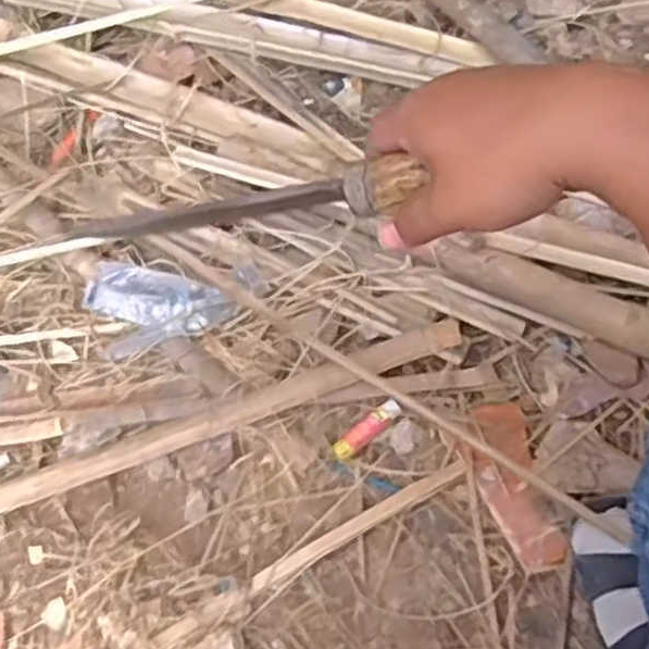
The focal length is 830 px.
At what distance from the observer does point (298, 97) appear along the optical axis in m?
0.948

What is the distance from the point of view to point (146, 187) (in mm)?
904

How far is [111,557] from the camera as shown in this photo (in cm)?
75.4

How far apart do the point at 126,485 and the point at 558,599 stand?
41.2 centimetres

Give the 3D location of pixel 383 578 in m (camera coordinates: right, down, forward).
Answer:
(0.052, 0.226, 0.751)

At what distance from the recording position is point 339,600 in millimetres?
739

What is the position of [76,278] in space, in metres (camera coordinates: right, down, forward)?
(-0.258, -0.048, 0.853)

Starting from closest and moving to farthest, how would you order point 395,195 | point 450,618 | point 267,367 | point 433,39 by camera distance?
point 395,195 → point 450,618 → point 267,367 → point 433,39

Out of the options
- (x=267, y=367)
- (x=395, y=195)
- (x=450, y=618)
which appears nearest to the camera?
(x=395, y=195)

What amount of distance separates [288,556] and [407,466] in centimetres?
13.9

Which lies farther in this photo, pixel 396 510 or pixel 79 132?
pixel 79 132

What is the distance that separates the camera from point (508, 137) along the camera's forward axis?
332 mm

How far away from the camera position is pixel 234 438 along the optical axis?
2.579 feet

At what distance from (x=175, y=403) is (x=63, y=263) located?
7.86 inches

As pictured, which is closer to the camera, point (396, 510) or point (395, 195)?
point (395, 195)

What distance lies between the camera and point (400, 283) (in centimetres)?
82.0

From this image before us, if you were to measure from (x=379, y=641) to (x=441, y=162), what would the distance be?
502 mm

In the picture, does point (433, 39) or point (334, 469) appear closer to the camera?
point (334, 469)

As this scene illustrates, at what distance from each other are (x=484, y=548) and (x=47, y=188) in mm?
566

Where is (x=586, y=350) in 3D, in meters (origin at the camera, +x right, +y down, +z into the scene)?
(0.246, 0.024, 0.785)

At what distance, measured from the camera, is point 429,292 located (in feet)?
2.647

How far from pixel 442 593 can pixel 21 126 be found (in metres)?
0.666

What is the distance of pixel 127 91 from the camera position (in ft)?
2.991
